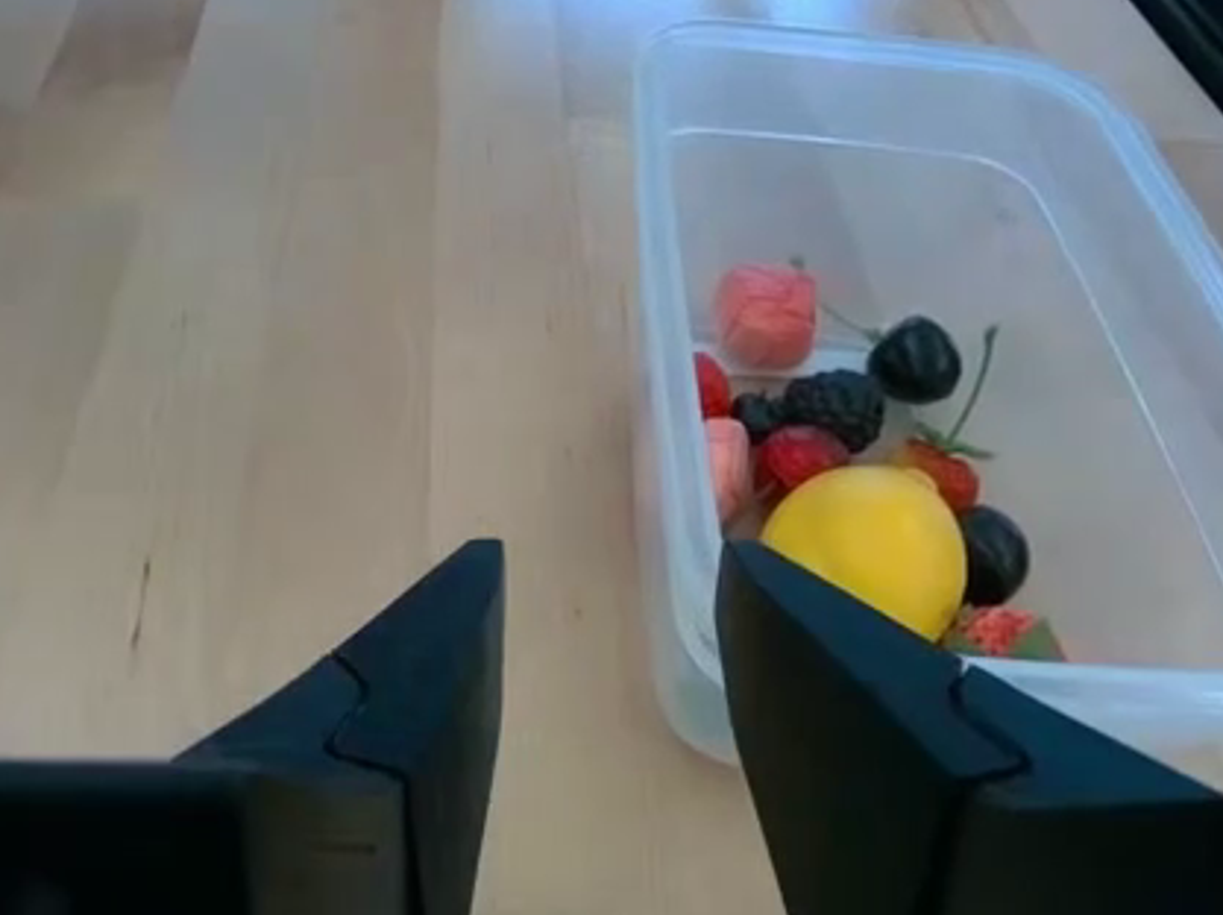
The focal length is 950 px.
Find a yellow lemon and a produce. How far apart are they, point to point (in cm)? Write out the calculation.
Yellow lemon: at (860, 526), depth ≈ 22.6 cm
Produce: at (764, 294), depth ≈ 28.9 cm
Difference in the image plane ≈ 6.4 cm
Depth difference = 28.9 − 22.6 = 6.3 cm
Distance = √(difference in the image plane² + depth difference²) = √(6.4² + 6.3²) = 9.0 cm
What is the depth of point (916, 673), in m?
0.07
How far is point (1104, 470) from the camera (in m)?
0.27
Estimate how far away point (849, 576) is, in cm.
22.3
